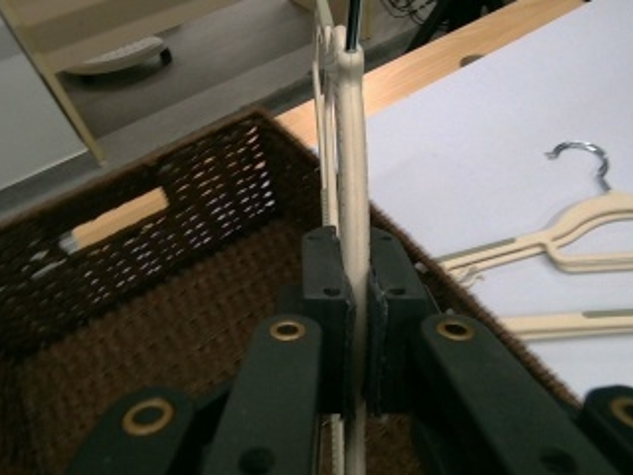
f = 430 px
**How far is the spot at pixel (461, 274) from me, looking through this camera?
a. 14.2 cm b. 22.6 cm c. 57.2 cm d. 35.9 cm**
d

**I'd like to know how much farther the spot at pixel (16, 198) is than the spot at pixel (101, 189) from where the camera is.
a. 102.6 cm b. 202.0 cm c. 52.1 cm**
a

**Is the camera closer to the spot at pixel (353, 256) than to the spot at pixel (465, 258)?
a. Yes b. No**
a

